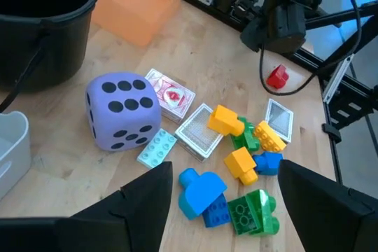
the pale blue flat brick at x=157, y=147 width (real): 3.1 centimetres
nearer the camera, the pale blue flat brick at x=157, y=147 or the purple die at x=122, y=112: the purple die
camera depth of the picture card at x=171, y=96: 38.8 centimetres
